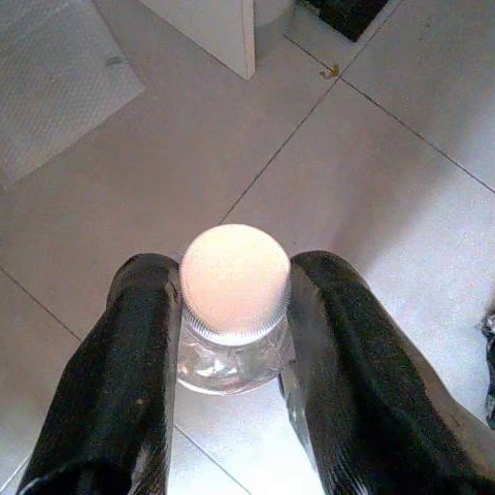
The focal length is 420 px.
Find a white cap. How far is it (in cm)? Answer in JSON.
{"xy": [235, 267], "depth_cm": 9.6}
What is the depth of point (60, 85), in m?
0.695
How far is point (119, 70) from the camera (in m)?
0.680
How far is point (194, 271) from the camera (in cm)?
9.5
